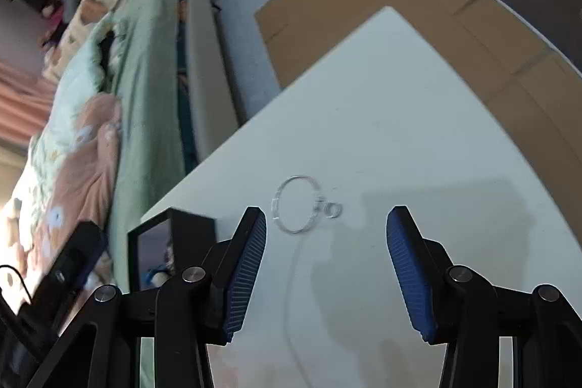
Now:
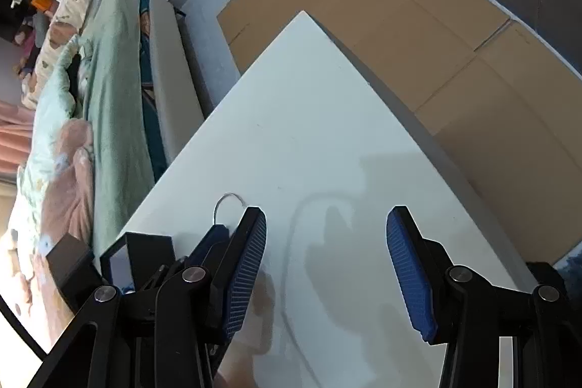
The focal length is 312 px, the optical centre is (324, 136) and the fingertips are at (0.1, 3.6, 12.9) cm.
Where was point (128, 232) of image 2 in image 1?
[171, 208]
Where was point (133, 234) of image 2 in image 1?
[177, 210]
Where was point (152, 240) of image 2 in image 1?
[195, 219]
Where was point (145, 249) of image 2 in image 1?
[188, 227]
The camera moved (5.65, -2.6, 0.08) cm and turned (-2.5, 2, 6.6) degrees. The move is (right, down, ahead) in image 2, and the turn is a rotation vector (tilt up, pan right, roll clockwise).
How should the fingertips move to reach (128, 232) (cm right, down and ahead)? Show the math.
Same point in image 1: (171, 208)
Lens distortion: too large to triangulate
Depth: about 26.8 cm
Right of the camera: about -20.4 cm
Down from the camera: about 10.0 cm
From the fingertips = (right, down, depth) - fingertips = (-20.4, 10.0, 26.8) - (0.1, 3.6, 12.9) = (-20.5, 6.4, 13.9) cm
Between the fingers? no
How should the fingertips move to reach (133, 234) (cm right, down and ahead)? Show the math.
Same point in image 1: (177, 210)
Lens distortion: too large to triangulate
Depth: about 27.2 cm
Right of the camera: about -20.0 cm
Down from the camera: about 10.3 cm
From the fingertips = (right, down, depth) - fingertips = (-20.0, 10.3, 27.2) - (0.1, 3.6, 12.9) = (-20.1, 6.7, 14.3) cm
Between the fingers? no
